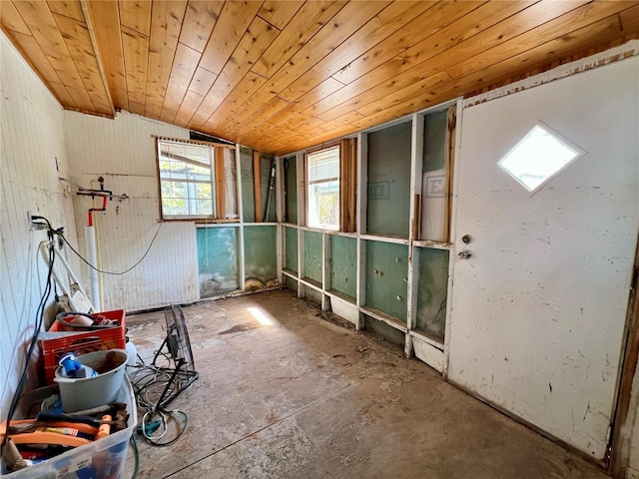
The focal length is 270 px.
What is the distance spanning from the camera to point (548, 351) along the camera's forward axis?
166 cm

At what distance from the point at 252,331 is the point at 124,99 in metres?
3.07

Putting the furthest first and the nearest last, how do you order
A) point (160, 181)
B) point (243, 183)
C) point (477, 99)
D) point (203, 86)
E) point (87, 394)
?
point (243, 183), point (160, 181), point (203, 86), point (477, 99), point (87, 394)

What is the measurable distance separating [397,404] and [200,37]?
290 cm

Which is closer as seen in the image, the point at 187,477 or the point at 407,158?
the point at 187,477

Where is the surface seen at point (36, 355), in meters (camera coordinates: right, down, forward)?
(-1.79, 0.73, 1.68)

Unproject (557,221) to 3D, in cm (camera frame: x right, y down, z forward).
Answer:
(141, -11, 158)

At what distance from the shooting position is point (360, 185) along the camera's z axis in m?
3.03

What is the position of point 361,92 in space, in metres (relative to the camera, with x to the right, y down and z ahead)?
(0.34, -1.18, 2.13)

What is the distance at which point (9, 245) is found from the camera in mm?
1413

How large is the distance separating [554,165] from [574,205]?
26 cm

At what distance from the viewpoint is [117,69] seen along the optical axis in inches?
93.1

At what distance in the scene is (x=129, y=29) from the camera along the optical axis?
1772 mm

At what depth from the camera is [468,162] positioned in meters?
2.00

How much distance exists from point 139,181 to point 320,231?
8.36 ft

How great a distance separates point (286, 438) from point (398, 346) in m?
1.54

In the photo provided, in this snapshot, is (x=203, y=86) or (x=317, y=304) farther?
(x=317, y=304)

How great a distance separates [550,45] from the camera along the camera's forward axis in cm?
140

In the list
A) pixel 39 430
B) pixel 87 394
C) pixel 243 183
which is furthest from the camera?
pixel 243 183

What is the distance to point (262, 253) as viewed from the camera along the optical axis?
15.8 ft

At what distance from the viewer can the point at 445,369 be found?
7.45 ft

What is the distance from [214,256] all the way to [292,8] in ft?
11.9

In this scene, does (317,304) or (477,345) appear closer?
(477,345)
